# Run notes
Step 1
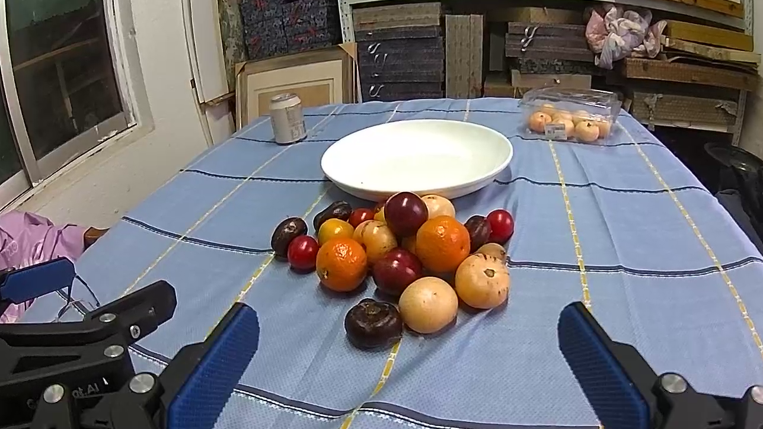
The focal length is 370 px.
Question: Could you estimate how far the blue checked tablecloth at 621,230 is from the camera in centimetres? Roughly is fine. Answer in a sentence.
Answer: The blue checked tablecloth at 621,230 sits about 35 centimeters away.

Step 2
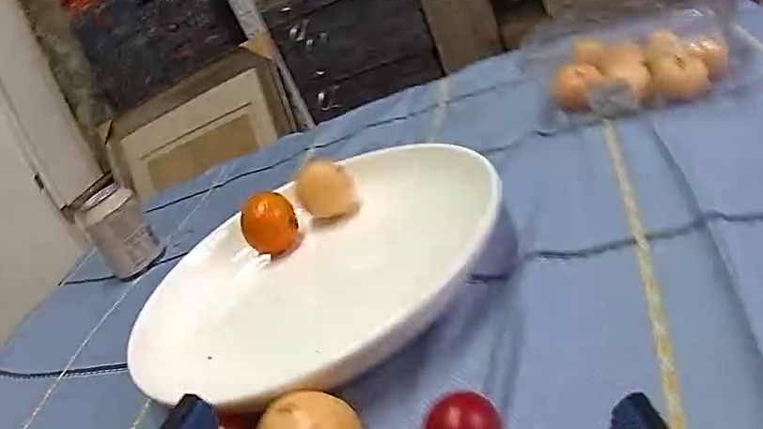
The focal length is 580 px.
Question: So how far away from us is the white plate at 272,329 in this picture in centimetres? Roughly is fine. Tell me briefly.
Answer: Around 35 centimeters.

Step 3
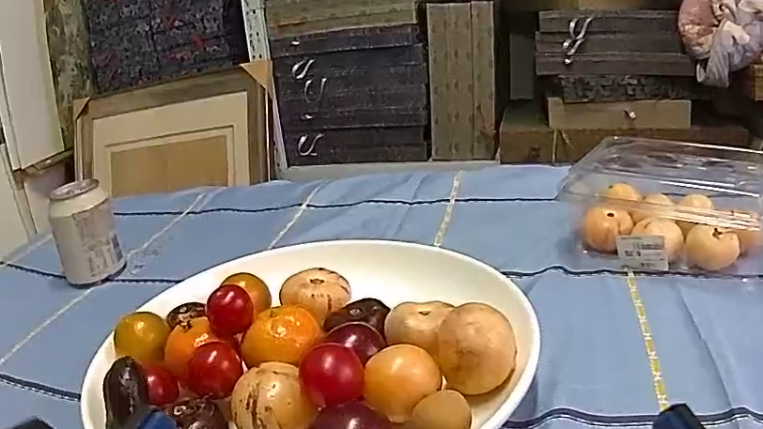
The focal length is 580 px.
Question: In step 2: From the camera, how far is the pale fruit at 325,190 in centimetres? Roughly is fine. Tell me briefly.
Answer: Maybe 42 centimeters.

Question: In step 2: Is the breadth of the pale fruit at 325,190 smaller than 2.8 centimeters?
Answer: no

